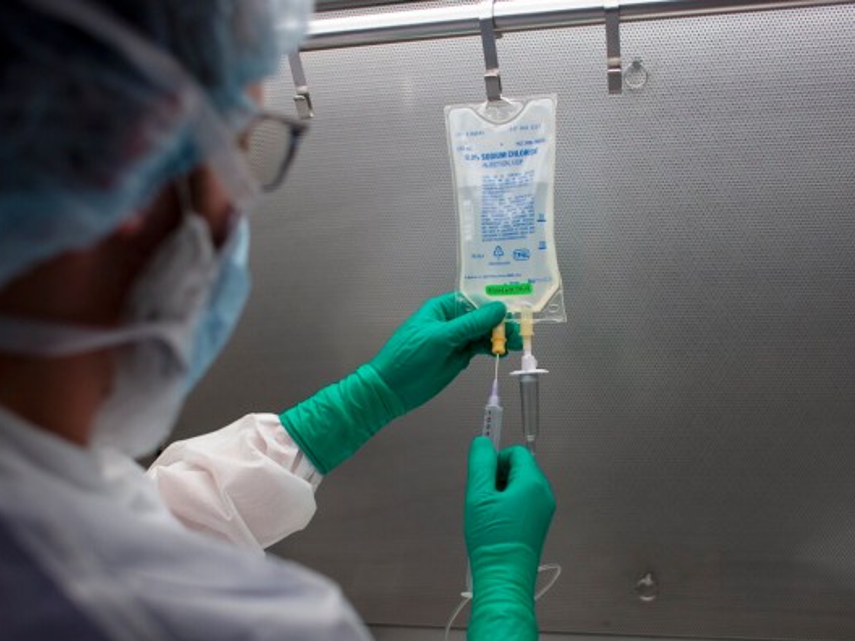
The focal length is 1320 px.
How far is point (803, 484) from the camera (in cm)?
119.4
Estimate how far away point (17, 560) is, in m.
0.677
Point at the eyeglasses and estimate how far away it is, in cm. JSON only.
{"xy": [271, 148], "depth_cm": 82.9}
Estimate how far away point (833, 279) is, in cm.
113.2
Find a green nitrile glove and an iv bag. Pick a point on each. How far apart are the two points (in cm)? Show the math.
Green nitrile glove: pixel (394, 379), depth ≈ 113.3 cm
Iv bag: pixel (507, 204), depth ≈ 110.6 cm
Gap in the image plane ≈ 17.4 cm
Depth gap = 113.3 − 110.6 = 2.7 cm
Total distance = √(gap in the image plane² + depth gap²) = √(17.4² + 2.7²) = 17.6 cm
